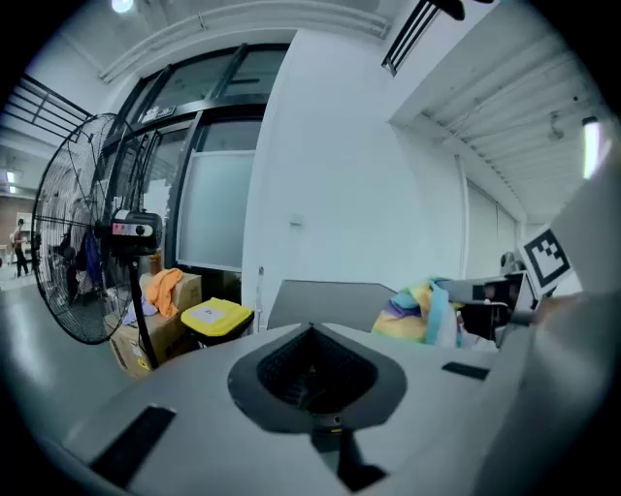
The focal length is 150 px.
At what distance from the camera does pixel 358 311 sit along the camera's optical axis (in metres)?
0.461

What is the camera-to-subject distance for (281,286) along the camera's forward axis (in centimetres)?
69.8

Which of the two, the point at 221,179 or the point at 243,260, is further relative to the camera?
the point at 221,179

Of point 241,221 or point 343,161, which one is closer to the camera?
point 343,161

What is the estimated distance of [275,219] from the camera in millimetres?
1062

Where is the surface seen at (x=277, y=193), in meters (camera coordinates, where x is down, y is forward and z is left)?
(-0.421, 1.053, 0.229)

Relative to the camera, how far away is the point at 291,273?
3.582ft

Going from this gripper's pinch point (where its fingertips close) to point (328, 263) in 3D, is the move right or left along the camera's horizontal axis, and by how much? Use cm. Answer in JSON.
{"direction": "right", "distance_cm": 14.4}

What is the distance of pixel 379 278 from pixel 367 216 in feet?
1.746

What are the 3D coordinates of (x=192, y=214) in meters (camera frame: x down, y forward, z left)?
(-0.371, 1.314, 1.237)

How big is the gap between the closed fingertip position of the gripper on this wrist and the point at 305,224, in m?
1.003

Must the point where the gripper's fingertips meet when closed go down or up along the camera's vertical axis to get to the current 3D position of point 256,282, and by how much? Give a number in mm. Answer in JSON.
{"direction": "down", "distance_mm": 195}

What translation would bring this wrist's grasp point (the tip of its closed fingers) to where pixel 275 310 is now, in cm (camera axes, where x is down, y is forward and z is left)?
(14.0, 32.6, 11.3)

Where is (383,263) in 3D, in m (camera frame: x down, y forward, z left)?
(0.117, 1.161, -0.634)

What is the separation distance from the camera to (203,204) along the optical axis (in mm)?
1321

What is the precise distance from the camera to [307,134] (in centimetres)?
104.5

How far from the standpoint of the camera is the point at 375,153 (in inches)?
43.56

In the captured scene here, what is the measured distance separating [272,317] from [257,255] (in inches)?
28.97

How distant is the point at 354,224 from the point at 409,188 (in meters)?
0.691

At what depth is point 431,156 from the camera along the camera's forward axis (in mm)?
1172

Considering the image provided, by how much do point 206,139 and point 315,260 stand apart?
1963 mm

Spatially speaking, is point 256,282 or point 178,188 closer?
point 256,282

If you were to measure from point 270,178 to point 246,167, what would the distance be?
0.562m

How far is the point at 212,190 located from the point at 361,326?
1710 millimetres

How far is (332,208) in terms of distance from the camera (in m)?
1.096
